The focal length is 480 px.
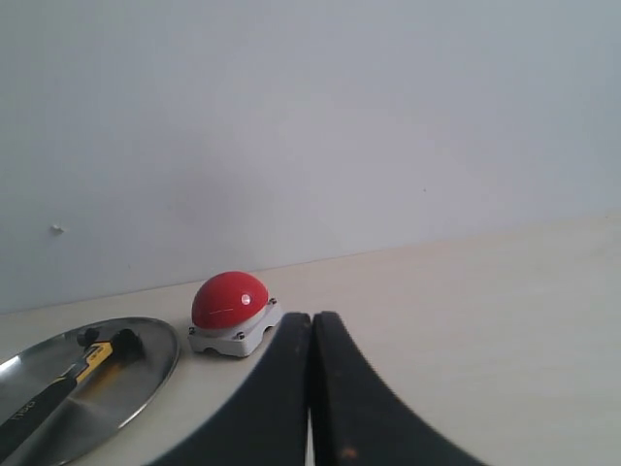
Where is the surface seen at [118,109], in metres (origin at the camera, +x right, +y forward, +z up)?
(-0.256, 0.648, 0.142)

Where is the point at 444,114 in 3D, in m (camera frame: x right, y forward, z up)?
(0.177, 0.625, 0.131)

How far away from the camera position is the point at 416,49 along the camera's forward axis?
0.60 metres

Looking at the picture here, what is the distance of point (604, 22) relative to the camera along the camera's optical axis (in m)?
0.57

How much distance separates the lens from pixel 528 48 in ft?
1.94

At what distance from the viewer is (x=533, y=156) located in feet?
2.10

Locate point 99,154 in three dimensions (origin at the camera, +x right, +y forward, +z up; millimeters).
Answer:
(-294, 675, 84)

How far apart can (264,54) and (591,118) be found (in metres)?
0.42

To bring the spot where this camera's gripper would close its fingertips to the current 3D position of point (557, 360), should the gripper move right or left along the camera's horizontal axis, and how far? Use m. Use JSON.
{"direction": "right", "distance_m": 0.214}

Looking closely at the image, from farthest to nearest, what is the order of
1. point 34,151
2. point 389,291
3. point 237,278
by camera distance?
point 34,151 → point 389,291 → point 237,278

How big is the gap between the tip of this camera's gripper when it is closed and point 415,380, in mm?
345

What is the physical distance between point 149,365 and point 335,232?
0.30 m

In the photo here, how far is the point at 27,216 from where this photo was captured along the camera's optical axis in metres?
0.72

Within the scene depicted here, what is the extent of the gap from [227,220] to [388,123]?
0.27 meters

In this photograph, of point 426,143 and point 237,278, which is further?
point 426,143

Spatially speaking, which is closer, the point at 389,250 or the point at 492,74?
the point at 492,74

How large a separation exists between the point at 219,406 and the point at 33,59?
1.653 feet

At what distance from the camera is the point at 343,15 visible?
58.8 centimetres

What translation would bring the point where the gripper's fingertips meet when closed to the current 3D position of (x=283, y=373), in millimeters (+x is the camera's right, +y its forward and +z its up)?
(-6, -33, 5)

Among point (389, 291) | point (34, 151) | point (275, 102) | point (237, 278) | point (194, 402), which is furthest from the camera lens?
point (34, 151)

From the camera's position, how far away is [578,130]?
623 millimetres

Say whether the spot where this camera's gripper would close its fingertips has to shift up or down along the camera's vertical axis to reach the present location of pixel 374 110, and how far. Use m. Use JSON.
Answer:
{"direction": "up", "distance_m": 0.171}

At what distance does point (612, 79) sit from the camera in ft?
1.96

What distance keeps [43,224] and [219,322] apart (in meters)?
0.38

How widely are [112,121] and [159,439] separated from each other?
1.374 ft

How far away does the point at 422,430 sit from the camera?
0.07 meters

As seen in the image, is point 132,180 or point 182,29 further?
point 132,180
